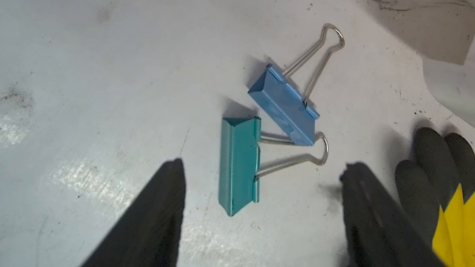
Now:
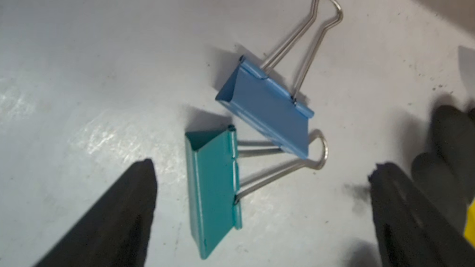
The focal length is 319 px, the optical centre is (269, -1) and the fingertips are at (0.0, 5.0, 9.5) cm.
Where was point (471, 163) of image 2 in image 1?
[444, 174]
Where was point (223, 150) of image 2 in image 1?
[250, 133]
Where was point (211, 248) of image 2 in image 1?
[234, 212]
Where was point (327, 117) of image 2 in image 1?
[329, 123]
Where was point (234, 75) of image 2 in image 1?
[263, 76]
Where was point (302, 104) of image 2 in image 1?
[311, 107]
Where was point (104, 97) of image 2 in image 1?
[169, 81]
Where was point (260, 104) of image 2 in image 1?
[280, 101]
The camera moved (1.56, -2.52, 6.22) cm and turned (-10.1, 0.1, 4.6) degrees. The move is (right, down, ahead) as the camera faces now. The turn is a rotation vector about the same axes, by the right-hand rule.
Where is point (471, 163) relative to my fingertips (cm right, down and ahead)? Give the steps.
Same point in image 1: (444, 174)
Lens distortion: small
Without the rotation = (444, 174) rotated by (10.1, -0.1, -4.6) degrees = (441, 94)
Parallax in y = 94 - 163 = -69 px
Pixels from centre = 94 - (-1) = 95 px
Depth = (focal length × move down - pixels from centre × move ahead) / parallax = (319 × (-2.52) - 95 × 6.22) / (-69) = (-803.88 - 590.9) / (-69) = -1394.78 / (-69) = 20.2 cm
Right of the camera ≈ 12.9 cm
Down from the camera ≈ 9.8 cm
Offset = (right, down, depth) - fingertips = (12.9, 9.8, 20.2) - (0.0, 5.0, 9.5) = (12.9, 4.8, 10.7) cm
Between the fingers? no
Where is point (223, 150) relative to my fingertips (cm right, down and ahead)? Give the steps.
Same point in image 1: (250, 133)
Lens distortion: small
Without the rotation = (250, 133) rotated by (10.1, -0.1, -4.6) degrees = (259, 72)
Parallax in y = 72 - 150 = -78 px
Pixels from centre = 72 - (-1) = 73 px
Depth = (focal length × move down - pixels from centre × move ahead) / parallax = (319 × (-2.52) - 73 × 6.22) / (-78) = (-803.88 - 454.06) / (-78) = -1257.94 / (-78) = 16.1 cm
Right of the camera ≈ -2.3 cm
Down from the camera ≈ 7.2 cm
Offset = (right, down, depth) - fingertips = (-2.3, 7.2, 16.1) - (0.0, 5.0, 9.5) = (-2.3, 2.2, 6.6) cm
Between the fingers? no
